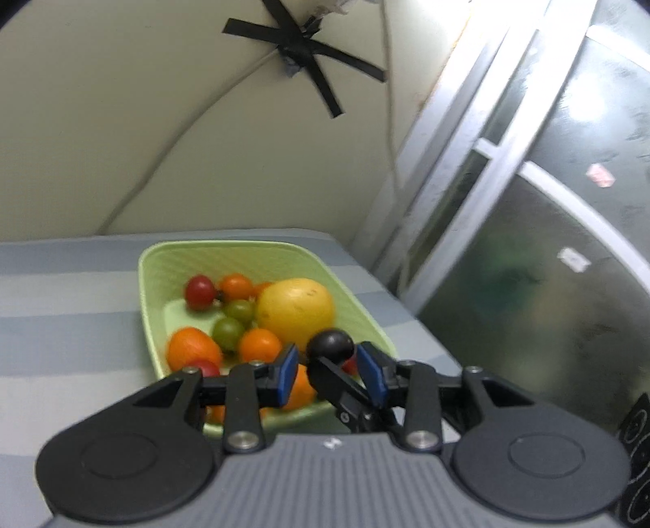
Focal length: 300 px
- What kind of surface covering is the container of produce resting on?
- It is resting on a cloth with wide grey-blue and whitish stripes.
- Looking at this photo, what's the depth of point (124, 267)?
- Point (124, 267) sits about 0.258 m away.
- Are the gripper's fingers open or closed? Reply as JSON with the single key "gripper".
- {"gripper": "open"}
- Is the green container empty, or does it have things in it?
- It has things in it
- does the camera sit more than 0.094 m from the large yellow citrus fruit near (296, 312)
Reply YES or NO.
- YES
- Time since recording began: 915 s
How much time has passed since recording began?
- 915 s
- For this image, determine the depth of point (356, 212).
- That's 0.529 m.
